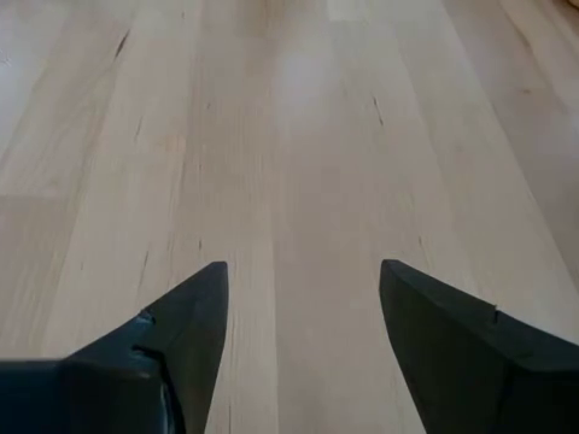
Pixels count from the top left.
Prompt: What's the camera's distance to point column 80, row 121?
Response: 21.4 cm

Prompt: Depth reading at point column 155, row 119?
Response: 22.1 cm

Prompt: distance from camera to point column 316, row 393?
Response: 15.4 cm

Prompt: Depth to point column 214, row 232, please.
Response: 18.6 cm

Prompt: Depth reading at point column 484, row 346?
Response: 6.5 cm

